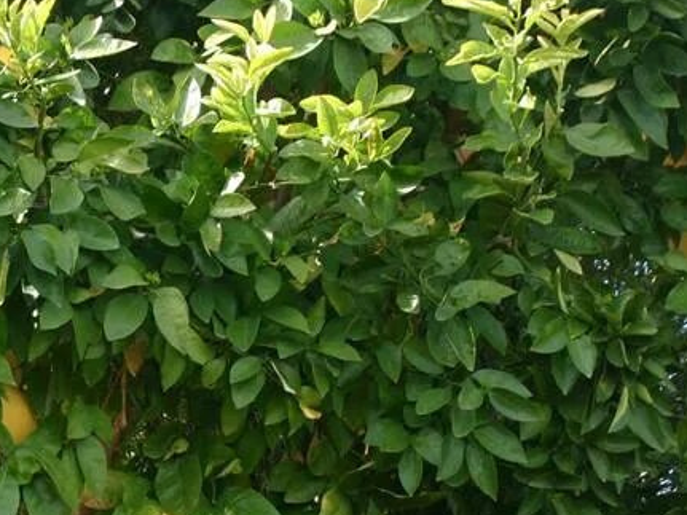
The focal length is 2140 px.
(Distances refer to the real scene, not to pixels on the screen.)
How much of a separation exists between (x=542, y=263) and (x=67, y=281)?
0.90m

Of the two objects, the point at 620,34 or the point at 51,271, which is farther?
the point at 620,34

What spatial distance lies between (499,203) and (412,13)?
15.4 inches

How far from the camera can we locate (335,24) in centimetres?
355

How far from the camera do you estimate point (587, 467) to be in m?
3.66

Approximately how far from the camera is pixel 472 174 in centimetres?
362

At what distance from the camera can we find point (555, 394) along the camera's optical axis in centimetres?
365

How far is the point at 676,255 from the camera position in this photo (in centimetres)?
378

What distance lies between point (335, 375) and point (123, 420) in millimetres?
410

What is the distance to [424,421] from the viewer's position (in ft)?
11.4

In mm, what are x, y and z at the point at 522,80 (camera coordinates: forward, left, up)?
(3445, -280, 280)

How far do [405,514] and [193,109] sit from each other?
87 cm

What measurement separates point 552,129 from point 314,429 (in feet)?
2.07

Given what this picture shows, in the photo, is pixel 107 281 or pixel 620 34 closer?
pixel 107 281

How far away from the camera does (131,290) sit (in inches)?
126

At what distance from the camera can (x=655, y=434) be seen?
3574 millimetres

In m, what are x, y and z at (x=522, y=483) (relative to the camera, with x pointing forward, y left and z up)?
(3.72, -0.31, -0.39)

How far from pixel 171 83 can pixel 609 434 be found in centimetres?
109

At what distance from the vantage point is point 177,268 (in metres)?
3.29

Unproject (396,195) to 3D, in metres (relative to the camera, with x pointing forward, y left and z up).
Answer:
(3.38, -0.08, 0.10)

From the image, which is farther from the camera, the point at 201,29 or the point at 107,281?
the point at 201,29
